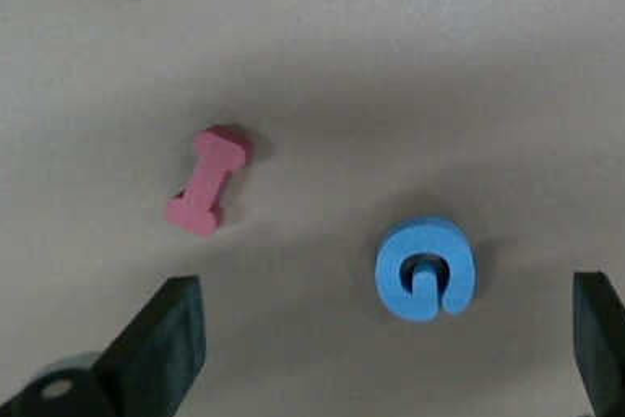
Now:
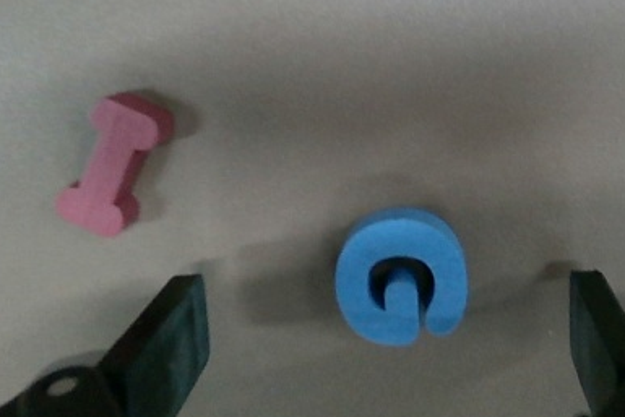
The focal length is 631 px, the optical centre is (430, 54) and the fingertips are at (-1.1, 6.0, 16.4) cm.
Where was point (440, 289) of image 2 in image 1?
[454, 278]
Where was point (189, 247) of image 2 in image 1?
[263, 243]
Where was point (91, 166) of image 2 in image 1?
[193, 182]
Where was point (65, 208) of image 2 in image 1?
[171, 214]
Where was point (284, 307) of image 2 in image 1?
[334, 291]
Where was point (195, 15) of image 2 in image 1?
[271, 66]
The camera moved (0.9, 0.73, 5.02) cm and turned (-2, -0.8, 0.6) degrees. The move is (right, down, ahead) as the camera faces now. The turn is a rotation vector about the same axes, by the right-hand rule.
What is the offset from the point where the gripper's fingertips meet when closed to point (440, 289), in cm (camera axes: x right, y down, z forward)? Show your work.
Match in image 1: (454, 278)
Lens distortion: small
Without the rotation = (454, 278) rotated by (2, 0.8, -0.6) degrees = (465, 253)
Parallax in y = 253 - 289 = -36 px
Pixels from centre = 253 - 54 = 199 px
Depth = (focal length × move down - pixels from centre × move ahead) / parallax = (631 × 0.73 - 199 × 5.02) / (-36) = (460.63 - 998.98) / (-36) = -538.35 / (-36) = 15.0 cm
Right of the camera = (x - centre x) × depth / focal length = (440 - 430) × 15.0 / 631 = 0.2 cm
Down from the camera = (y - centre y) × depth / focal length = (289 - 54) × 15.0 / 631 = 5.6 cm
Offset = (right, down, depth) - fingertips = (0.2, 5.6, 15.0) - (-1.1, 6.0, 16.4) = (1.3, -0.4, -1.4) cm
Between the fingers? yes
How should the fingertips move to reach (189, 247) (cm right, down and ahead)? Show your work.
Match in image 1: (263, 243)
Lens distortion: small
Without the rotation = (263, 243) rotated by (2, 0.8, -0.6) degrees = (276, 220)
Parallax in x = 276 - 189 = 87 px
Pixels from centre = 276 - 430 = -154 px
Depth = (focal length × move right - pixels from centre × move ahead) / parallax = (631 × 0.9 - (-154) × 5.02) / 87 = (567.9 - (-773.08)) / 87 = 1340.98 / 87 = 15.4 cm
Right of the camera = (x - centre x) × depth / focal length = (189 - 430) × 15.4 / 631 = -5.9 cm
Down from the camera = (y - centre y) × depth / focal length = (247 - 54) × 15.4 / 631 = 4.7 cm
Offset = (right, down, depth) - fingertips = (-5.9, 4.7, 15.4) - (-1.1, 6.0, 16.4) = (-4.8, -1.3, -1.0) cm
Between the fingers? maybe
